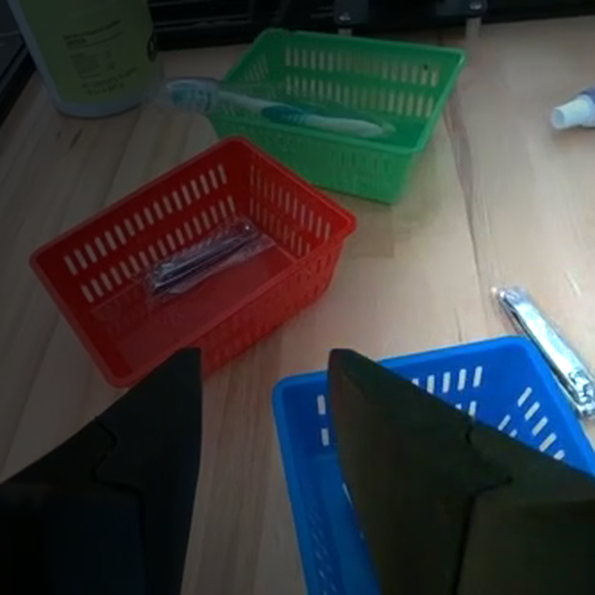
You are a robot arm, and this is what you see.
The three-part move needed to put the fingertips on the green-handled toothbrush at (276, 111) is 3.0 centimetres right, 2.8 centimetres up and 31.5 centimetres forward.
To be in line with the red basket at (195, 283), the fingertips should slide 2.4 centimetres left.
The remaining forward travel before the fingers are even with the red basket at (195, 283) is 24.5 centimetres.
